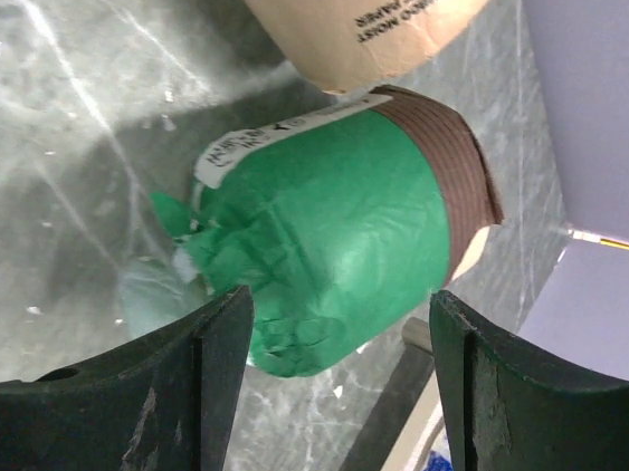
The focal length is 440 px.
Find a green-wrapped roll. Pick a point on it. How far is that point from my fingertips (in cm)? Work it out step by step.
Where the fingertips would meet: pixel (350, 293), depth ≈ 14.9 cm
Green-wrapped roll: pixel (344, 210), depth ≈ 16.7 cm
Forward = object depth - fingertip depth = 16.7 - 14.9 = 1.8 cm
Right of the fingertips ≈ -0.2 cm
Down from the fingertips ≈ -2.9 cm
Total distance = sqrt(forward^2 + right^2 + down^2) = sqrt(1.8^2 + (-0.2)^2 + (-2.9)^2) = 3.4 cm
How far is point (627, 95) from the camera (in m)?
0.427
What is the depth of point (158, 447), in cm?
7.5
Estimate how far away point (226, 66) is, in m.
0.219
